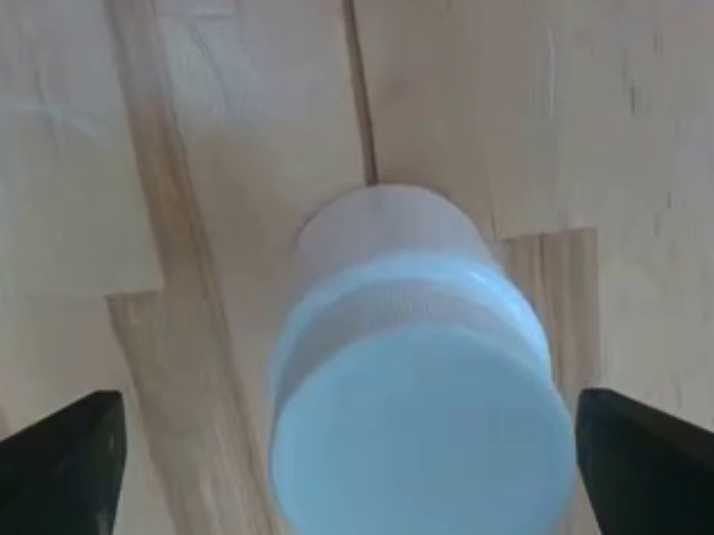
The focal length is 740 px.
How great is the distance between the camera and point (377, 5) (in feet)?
0.448

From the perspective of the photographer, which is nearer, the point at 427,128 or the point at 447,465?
the point at 447,465

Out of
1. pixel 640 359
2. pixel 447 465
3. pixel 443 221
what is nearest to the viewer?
pixel 447 465

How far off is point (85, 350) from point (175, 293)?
0.024m

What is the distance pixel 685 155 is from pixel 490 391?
3.43 inches

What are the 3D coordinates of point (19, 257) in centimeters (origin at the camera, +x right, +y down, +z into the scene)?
(-7.0, -0.2, 14.8)

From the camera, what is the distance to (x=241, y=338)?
154 mm

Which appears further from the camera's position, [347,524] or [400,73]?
[400,73]

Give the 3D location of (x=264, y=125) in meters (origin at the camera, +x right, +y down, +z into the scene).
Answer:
(-0.018, -0.027, 0.142)

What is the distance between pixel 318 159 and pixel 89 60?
0.047 m

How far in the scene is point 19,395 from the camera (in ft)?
0.515

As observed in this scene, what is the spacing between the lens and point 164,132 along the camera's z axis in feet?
0.465

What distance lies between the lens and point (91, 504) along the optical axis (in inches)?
3.44

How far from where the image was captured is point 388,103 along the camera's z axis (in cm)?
14.1

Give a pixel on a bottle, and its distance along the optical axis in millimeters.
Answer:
[415, 411], 81 millimeters

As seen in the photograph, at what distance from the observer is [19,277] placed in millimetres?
149

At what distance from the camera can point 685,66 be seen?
14.1 centimetres
